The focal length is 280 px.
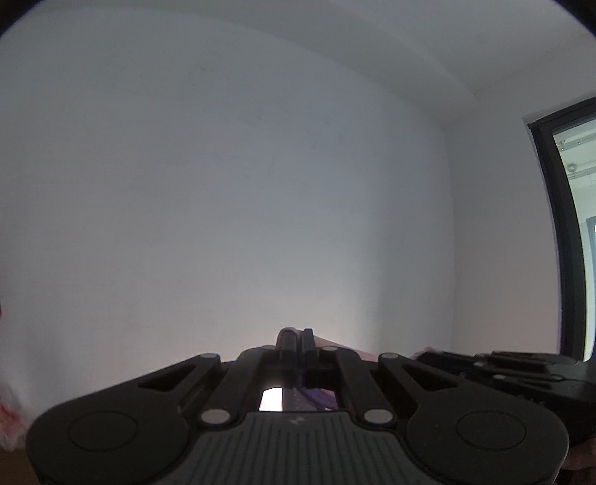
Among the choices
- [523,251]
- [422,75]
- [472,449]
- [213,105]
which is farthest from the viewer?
[422,75]

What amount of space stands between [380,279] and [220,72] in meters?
1.055

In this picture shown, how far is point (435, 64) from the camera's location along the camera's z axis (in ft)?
3.242

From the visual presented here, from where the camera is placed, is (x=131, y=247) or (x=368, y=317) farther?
(x=368, y=317)

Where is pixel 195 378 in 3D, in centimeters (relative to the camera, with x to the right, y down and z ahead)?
(-3.3, 3.5, 7.9)

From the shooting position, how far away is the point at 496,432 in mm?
46

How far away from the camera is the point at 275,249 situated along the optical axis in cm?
90.2

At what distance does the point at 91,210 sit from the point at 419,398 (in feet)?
3.006

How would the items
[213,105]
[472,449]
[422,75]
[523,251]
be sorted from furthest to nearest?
[422,75] → [523,251] → [213,105] → [472,449]

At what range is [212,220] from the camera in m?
0.823

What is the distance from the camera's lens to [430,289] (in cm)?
120.3

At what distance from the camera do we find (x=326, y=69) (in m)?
1.063

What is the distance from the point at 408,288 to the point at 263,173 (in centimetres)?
76.0

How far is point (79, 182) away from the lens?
0.638 meters

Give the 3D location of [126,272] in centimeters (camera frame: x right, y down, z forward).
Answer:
(-50.3, 0.8, 69.9)

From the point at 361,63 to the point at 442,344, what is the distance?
4.761 ft

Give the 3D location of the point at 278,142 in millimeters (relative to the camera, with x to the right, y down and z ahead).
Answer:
(-74, -462, 933)

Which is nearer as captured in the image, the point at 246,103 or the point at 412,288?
the point at 246,103

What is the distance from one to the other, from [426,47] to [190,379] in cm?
155.1

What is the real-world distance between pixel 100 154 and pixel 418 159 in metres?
1.415

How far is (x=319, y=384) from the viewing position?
0.103 metres

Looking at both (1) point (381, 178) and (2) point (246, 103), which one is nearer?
(2) point (246, 103)

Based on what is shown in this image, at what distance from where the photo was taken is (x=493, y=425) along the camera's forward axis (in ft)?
0.161
